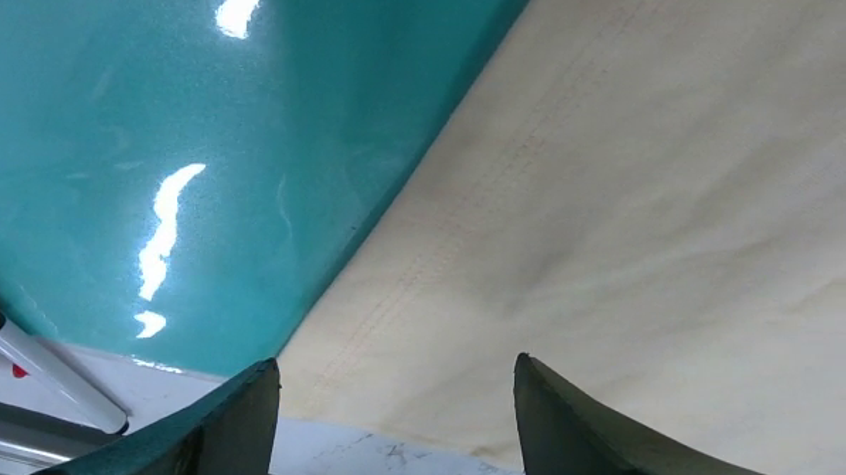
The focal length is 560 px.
**Question:** What horizontal direction, left or right, takes the turquoise board at [176, 135] to the cloth at [624, 211] in this picture?
**Answer:** right

**Question:** Is 4.3 cm forward too far, in the sense that the gripper's fingertips would go past the cloth at [624, 211]? Yes or no?
**Answer:** yes

**Question:** Is 4 cm of forward travel too little to carry the fingertips to the point where they line up with the turquoise board at [176, 135]? Yes or no?
**Answer:** no

**Question:** To place the turquoise board at [176, 135] at the cloth at [624, 211], would a person move it down or up in the picture?
**Answer:** down

